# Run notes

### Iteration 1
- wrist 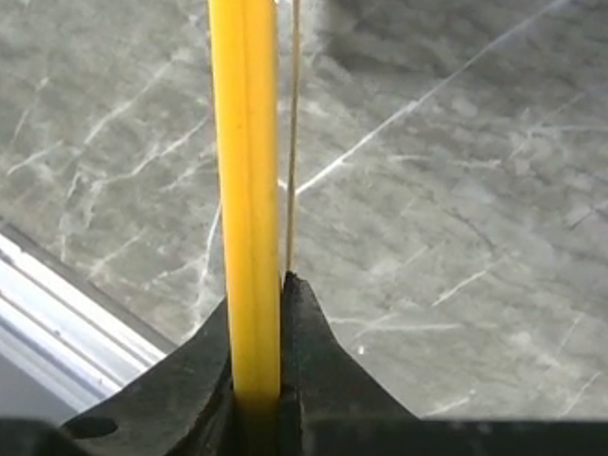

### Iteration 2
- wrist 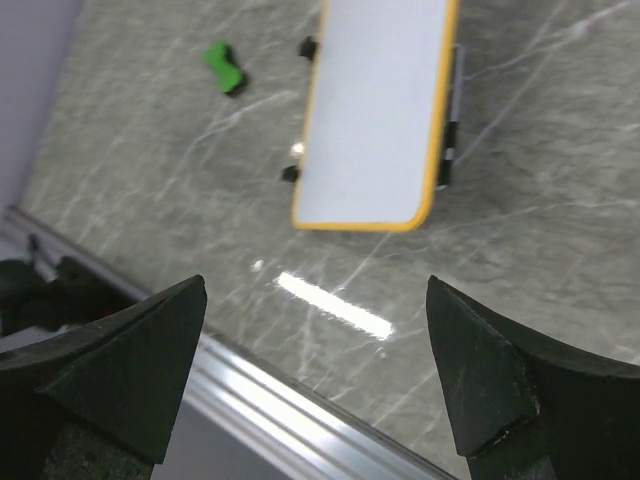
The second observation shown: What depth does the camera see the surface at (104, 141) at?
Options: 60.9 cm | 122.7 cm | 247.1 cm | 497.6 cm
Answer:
60.9 cm
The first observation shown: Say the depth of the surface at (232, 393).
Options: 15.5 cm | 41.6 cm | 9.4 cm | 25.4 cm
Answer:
9.4 cm
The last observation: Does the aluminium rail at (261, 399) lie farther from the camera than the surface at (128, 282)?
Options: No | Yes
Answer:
No
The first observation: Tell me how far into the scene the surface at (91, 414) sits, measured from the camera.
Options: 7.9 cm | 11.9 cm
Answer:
7.9 cm
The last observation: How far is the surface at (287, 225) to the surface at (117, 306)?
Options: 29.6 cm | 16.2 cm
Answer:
29.6 cm
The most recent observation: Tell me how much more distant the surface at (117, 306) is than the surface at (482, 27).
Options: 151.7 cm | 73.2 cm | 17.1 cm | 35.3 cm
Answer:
17.1 cm
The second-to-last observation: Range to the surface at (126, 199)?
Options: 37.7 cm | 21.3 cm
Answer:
37.7 cm
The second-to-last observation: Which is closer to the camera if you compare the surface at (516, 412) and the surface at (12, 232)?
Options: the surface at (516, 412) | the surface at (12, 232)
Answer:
the surface at (516, 412)
